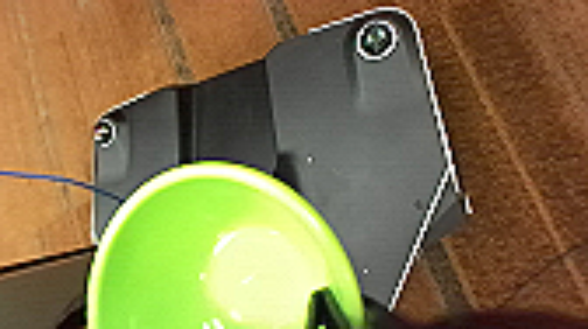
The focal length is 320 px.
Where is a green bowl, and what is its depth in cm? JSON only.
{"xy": [218, 253], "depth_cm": 17.1}
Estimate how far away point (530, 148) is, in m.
0.599
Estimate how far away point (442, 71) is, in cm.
65.6
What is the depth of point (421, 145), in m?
0.402
